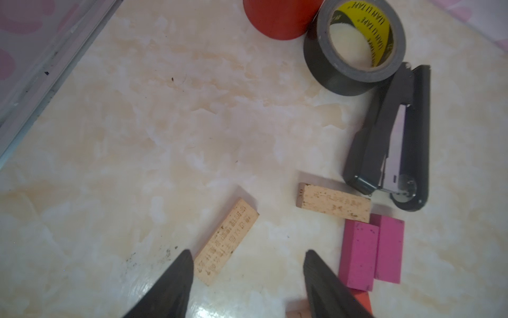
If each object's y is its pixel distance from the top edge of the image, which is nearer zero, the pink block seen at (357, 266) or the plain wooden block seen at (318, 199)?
the plain wooden block
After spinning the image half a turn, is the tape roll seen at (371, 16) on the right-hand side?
no
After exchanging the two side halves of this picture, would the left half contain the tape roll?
yes
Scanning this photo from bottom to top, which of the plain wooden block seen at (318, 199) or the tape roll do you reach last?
the tape roll
